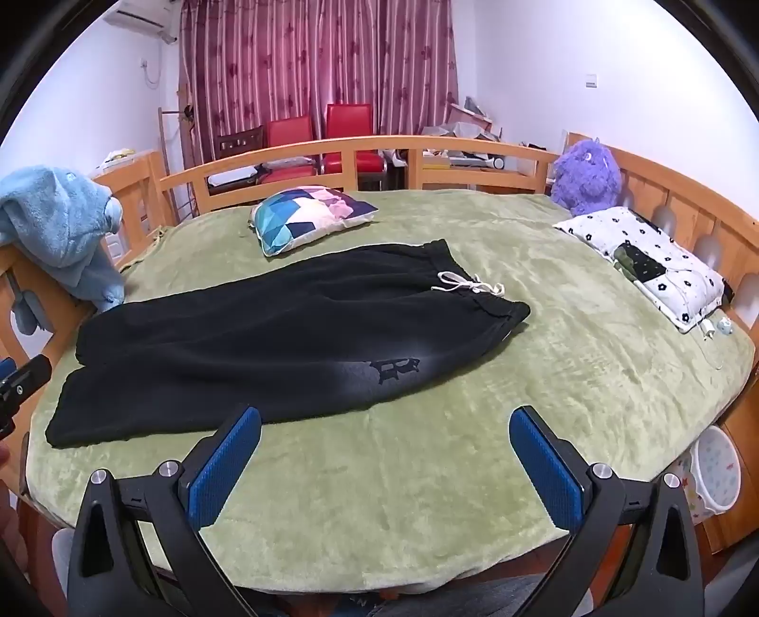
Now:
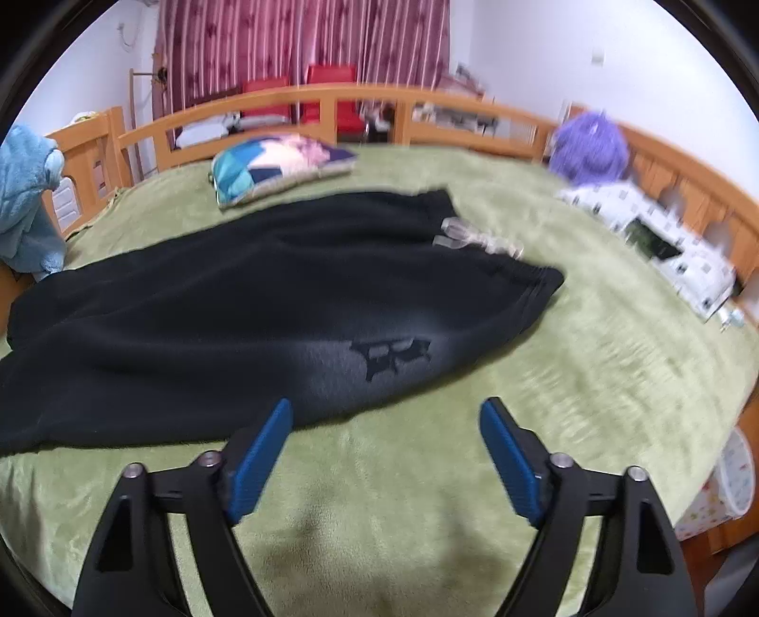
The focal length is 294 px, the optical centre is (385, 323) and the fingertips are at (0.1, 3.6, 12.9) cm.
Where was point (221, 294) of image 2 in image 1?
[282, 330]
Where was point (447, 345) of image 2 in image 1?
[432, 362]
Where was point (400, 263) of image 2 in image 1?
[404, 308]
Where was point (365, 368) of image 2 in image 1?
[378, 377]
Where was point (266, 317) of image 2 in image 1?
[315, 346]
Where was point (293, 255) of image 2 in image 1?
[331, 305]
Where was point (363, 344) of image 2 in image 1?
[378, 362]
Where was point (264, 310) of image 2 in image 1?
[313, 342]
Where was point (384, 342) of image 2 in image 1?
[391, 361]
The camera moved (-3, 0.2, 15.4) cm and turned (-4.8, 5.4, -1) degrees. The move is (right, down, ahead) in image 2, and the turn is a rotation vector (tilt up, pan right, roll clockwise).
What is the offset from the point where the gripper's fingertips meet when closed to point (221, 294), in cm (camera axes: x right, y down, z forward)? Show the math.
Same point in image 1: (282, 330)
Lens distortion: too large to triangulate
Depth by eye ≈ 26.7 cm
Right of the camera ≈ -16.9 cm
Down from the camera ≈ -3.0 cm
Offset = (right, down, depth) − fingertips = (-16.9, -3.0, 26.7) − (0.1, 3.6, 12.9) = (-17.0, -6.6, 13.8) cm
Is that point where the fingertips would close? no
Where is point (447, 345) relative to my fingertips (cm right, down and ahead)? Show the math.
Same point in image 1: (432, 362)
Lens distortion: small
Corrected for the turn = (432, 362) rotated by (4.8, -5.4, 1) degrees = (403, 337)
Parallax in x = 403 − 447 = -44 px
Pixels from centre = 403 − 385 = 18 px
Depth = (focal length × move right − pixels from centre × move ahead) / parallax = (294 × (-3) − 18 × 15.4) / (-44) = (-882 − 277.2) / (-44) = -1159.2 / (-44) = 26.3 cm
Right of the camera = (x − centre x) × depth / focal length = (447 − 385) × 26.3 / 294 = 5.5 cm
Down from the camera = (y − centre y) × depth / focal length = (345 − 323) × 26.3 / 294 = 2.0 cm
Offset = (right, down, depth) − fingertips = (5.5, 2.0, 26.3) − (0.1, 3.6, 12.9) = (5.4, -1.6, 13.4) cm
Is that point where the fingertips would close? no
